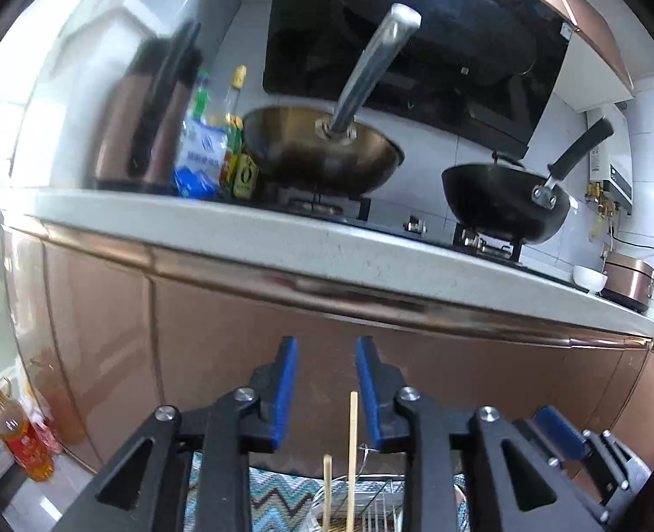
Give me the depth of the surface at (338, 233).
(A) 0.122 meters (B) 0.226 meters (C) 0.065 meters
B
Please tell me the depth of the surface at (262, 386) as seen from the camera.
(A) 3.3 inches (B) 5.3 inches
A
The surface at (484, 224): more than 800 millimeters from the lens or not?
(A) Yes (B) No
B
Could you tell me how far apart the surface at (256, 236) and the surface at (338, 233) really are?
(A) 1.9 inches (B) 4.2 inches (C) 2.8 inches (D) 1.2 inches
C
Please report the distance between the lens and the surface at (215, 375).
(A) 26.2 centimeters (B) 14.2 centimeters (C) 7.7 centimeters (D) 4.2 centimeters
A
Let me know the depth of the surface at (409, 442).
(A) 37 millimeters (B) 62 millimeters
B
